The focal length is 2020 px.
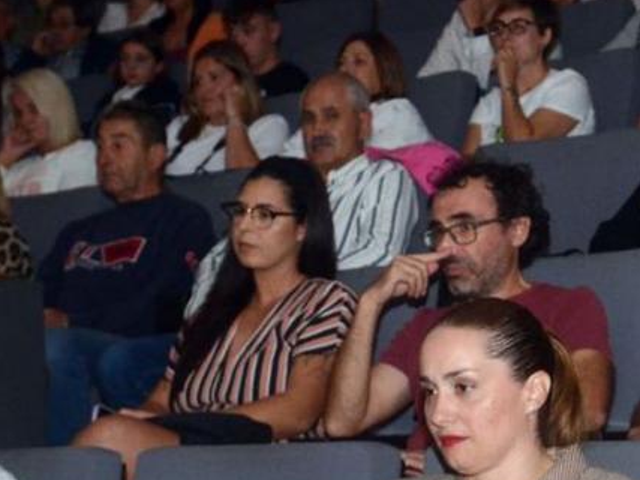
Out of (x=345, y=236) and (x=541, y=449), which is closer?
(x=541, y=449)

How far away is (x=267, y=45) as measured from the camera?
238 inches

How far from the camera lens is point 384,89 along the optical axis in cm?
497

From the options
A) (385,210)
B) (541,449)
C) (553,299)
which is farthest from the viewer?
(385,210)

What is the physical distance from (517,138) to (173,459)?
1.91m

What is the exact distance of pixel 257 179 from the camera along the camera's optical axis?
3.78 metres

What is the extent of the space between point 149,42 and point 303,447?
371 cm

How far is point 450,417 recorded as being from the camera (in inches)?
96.4

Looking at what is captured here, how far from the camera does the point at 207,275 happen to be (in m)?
4.10

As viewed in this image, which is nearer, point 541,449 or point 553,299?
point 541,449

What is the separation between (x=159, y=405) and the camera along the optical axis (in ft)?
12.6

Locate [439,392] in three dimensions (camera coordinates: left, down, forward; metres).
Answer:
(-0.15, 0.19, 2.47)

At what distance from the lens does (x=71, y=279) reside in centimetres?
459

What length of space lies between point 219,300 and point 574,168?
2.52 ft

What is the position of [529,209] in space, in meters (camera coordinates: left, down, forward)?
(-0.36, -0.05, 3.44)

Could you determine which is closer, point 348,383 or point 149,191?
point 348,383

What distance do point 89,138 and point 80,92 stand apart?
0.91 meters

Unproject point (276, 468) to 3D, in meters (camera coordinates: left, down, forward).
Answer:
(0.06, 0.32, 2.81)

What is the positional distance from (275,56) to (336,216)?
1829 mm

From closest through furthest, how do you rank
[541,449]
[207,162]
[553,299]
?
[541,449]
[553,299]
[207,162]

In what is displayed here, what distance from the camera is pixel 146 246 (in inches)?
177

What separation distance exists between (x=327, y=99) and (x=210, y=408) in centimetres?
105

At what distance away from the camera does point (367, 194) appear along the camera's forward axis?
4298 millimetres
